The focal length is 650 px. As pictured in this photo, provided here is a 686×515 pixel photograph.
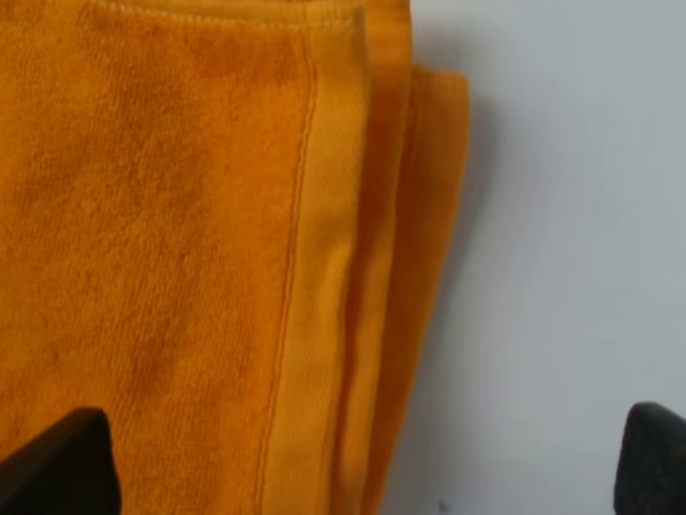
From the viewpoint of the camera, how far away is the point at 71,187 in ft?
0.624

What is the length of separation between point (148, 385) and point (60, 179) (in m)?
0.064

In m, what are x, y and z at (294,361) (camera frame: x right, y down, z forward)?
(-0.014, 0.027, 0.177)

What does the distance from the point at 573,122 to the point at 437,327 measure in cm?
7.7

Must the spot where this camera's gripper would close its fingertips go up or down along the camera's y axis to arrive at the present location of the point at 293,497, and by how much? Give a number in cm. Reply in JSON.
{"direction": "down", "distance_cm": 3.3}

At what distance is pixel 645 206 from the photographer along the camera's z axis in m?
0.203

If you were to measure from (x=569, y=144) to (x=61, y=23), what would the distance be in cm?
15.6

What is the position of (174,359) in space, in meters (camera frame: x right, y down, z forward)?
(-0.049, 0.028, 0.186)

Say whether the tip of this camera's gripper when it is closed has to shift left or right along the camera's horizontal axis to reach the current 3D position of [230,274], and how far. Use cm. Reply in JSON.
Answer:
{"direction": "left", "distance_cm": 3.5}

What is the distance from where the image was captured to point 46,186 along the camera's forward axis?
0.189 metres

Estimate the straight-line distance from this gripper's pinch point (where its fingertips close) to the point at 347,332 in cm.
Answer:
5.8

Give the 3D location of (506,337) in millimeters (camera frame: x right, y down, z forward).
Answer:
(50, 24, 205)

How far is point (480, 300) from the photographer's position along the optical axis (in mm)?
206

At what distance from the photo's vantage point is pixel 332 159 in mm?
172

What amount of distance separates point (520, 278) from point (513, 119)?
0.166 ft

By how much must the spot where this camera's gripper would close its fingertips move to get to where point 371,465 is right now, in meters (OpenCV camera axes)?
(0.005, 0.031, 0.075)

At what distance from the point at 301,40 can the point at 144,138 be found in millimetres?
56

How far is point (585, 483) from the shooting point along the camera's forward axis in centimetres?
19.9

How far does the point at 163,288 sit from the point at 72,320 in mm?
27

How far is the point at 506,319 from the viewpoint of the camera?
0.673 ft

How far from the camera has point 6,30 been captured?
19.0cm

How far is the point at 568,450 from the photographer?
0.658 feet
